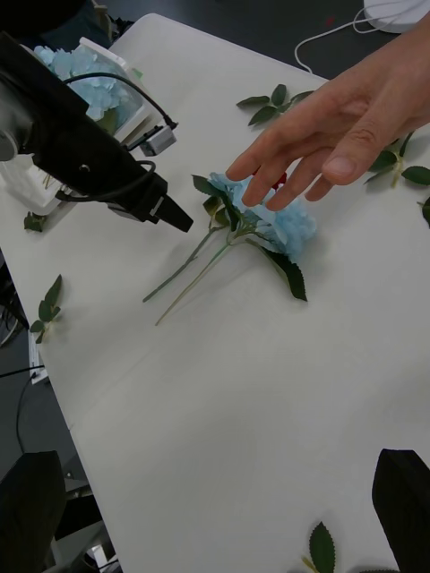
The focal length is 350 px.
- Identify whichever of the spot at pixel (87, 321) and the spot at pixel (116, 129) lies farther from the camera.
- The spot at pixel (116, 129)
- Is the spot at pixel (298, 484) out past 20cm from the camera? (Y/N)
- Y
- is the spot at pixel (141, 5) further away than 400cm from cam
(Y/N)
- N
- Please report the distance between the lens and the spot at pixel (345, 28).
- 174.3cm
- Depth reading at the spot at pixel (94, 89)?
- 71.9cm
- Could you check if the spot at pixel (107, 216) is closer to the camera than 50cm? (Y/N)
- N
- Give me the direct distance from the spot at pixel (141, 5) to the spot at pixel (116, 129).
- 279.0cm
